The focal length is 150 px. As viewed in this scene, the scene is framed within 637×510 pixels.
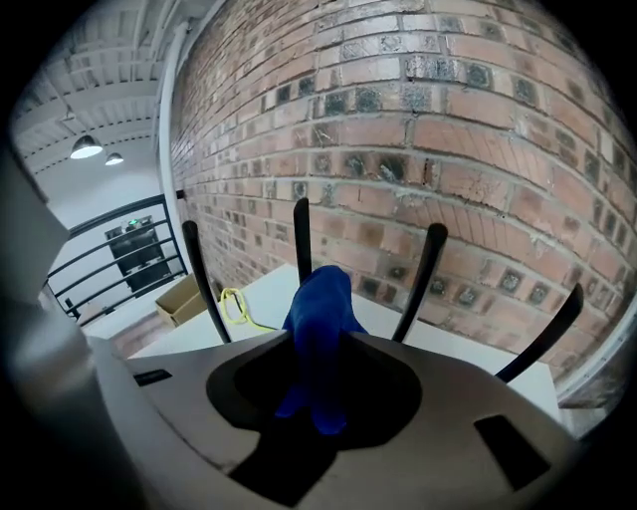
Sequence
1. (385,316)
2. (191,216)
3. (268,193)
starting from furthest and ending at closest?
(191,216) → (268,193) → (385,316)

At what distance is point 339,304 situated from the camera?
103 millimetres

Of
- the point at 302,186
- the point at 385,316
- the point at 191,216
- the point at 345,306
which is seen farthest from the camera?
the point at 191,216

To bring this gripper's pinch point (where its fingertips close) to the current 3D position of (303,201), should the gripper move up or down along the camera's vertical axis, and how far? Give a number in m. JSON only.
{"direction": "up", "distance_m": 0.091}

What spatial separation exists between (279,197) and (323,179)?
151 mm

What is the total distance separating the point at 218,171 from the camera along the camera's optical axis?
1.807 ft

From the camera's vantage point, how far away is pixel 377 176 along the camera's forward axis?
23.6cm

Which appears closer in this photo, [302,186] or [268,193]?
[302,186]

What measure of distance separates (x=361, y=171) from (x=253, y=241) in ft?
1.509

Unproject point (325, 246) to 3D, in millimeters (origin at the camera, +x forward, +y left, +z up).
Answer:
(358, -18, 18)

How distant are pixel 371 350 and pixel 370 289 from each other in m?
0.277

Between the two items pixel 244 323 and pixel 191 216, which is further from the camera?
pixel 191 216

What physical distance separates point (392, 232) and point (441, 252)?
0.212 metres

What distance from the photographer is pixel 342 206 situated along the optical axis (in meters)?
0.296

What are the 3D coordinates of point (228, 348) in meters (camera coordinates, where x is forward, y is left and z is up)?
(0.064, 0.047, -0.049)

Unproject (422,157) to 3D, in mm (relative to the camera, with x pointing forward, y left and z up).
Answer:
(183, -163, 150)

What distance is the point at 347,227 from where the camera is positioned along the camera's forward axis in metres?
0.307

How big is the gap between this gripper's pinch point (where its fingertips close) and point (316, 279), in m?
0.035

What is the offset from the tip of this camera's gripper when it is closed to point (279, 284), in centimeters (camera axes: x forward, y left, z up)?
(26.6, 9.3, -2.5)

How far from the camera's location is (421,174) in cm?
19.5

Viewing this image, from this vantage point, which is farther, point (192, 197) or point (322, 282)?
point (192, 197)

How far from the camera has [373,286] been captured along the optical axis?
32.1 cm

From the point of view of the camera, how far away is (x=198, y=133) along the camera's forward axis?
58.3cm

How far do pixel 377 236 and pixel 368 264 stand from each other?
65mm

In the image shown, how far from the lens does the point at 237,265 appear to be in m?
0.747

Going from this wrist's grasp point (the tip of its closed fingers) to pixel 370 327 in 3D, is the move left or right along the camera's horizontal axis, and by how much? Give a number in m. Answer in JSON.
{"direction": "right", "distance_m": 0.110}

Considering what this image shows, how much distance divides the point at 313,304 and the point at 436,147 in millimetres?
276
